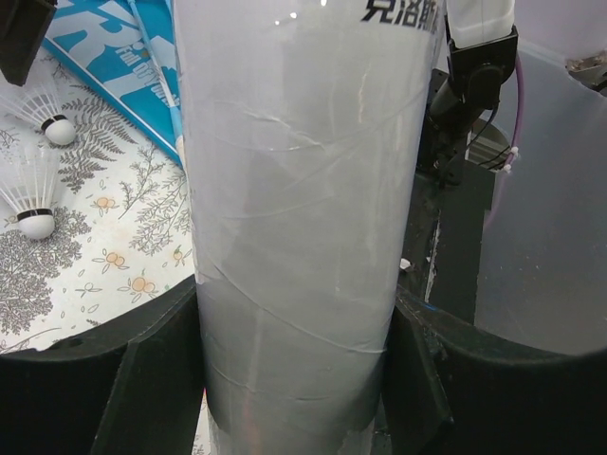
Q1. A helper must lay a rope straight from the camera to one object. Which requires the longest rope, the white tube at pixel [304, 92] or the white shuttlecock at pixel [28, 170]?
A1. the white shuttlecock

Q2. Which side should I shove the white shuttlecock from, right or left, so it slides out of the frame across the more distant side edge?
A2. left

Q3. Imagine wiping the image blank with a sideways stroke beginning at the left border. Does the white shuttlecock vanish ahead of the centre point?
A3. yes

